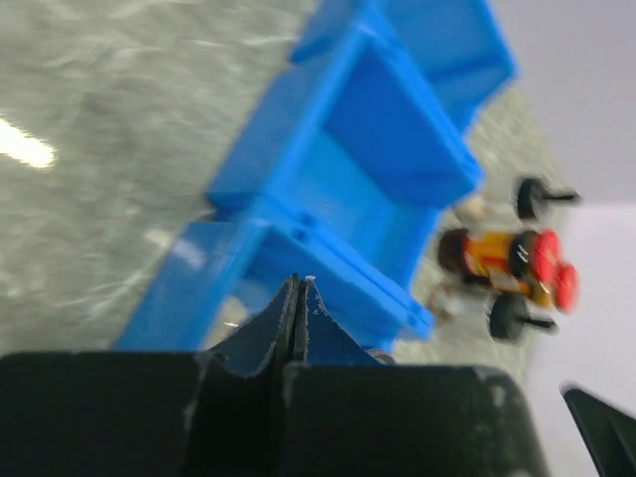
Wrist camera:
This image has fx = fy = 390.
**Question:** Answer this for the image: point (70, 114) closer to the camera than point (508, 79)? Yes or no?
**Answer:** Yes

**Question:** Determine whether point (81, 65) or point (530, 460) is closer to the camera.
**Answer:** Point (530, 460)

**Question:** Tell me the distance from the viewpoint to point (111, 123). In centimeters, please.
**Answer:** About 26.2 cm

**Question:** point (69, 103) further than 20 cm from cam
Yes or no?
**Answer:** Yes

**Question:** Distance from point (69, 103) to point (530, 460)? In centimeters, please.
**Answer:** About 29.6 cm

